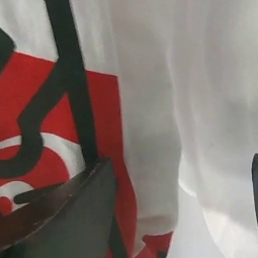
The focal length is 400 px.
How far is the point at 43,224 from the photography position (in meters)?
0.09

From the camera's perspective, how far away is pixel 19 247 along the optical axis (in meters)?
0.07

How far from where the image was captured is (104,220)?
129mm

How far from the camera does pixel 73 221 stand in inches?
3.80

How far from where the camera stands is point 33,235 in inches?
3.04

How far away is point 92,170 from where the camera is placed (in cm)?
12.6
